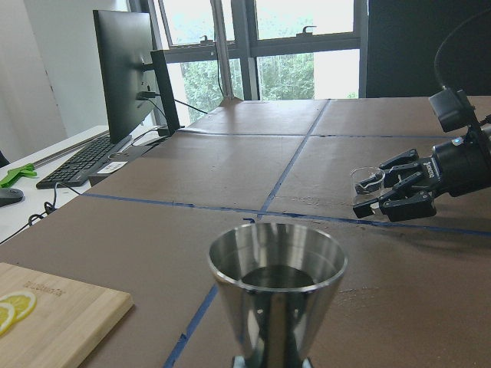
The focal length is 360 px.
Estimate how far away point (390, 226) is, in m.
0.527
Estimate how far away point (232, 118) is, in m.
1.170
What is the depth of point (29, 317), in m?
0.409
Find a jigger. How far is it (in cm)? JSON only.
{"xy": [278, 272], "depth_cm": 20.5}
